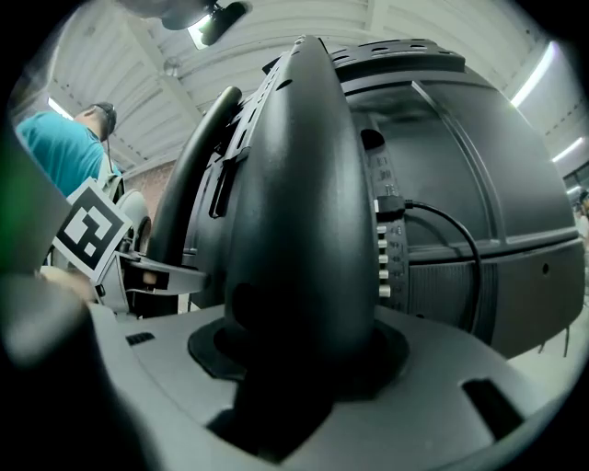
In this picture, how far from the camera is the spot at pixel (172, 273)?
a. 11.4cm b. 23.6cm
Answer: a
